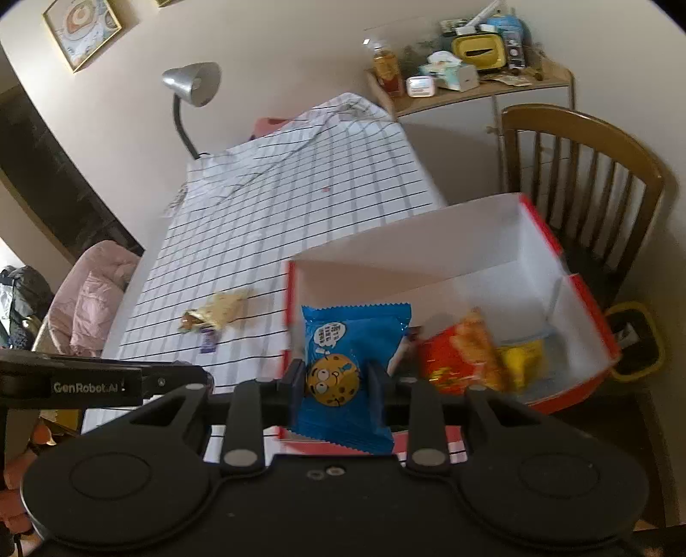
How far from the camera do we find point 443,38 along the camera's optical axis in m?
0.74

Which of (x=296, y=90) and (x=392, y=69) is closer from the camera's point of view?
(x=392, y=69)

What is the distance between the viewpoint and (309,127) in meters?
0.87

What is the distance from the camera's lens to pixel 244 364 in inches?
17.27

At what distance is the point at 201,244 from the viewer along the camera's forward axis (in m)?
0.71

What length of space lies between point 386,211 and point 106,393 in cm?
50.0

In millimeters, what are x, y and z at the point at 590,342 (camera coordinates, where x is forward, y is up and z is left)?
(204, -43, -214)

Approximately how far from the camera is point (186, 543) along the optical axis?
3.3 centimetres

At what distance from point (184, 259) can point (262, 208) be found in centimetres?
22.4

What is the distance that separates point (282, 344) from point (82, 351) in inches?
43.79

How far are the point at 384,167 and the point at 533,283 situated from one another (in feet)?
1.33

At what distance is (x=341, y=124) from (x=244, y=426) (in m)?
0.90

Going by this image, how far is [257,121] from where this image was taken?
1.02m

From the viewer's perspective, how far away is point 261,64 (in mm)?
862

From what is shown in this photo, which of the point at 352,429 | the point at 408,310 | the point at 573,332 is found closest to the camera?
the point at 352,429

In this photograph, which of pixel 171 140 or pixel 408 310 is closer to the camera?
pixel 408 310

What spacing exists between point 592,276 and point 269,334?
2.546 ft

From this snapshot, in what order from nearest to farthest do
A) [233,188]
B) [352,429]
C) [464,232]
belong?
1. [352,429]
2. [464,232]
3. [233,188]

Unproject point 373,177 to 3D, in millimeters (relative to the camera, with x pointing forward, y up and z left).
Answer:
(617, 231, -74)

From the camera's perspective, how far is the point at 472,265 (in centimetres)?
37.8

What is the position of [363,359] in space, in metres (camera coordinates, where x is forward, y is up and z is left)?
(0.140, -0.030, -0.012)

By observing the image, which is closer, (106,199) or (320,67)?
(320,67)

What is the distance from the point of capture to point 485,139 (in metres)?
0.79
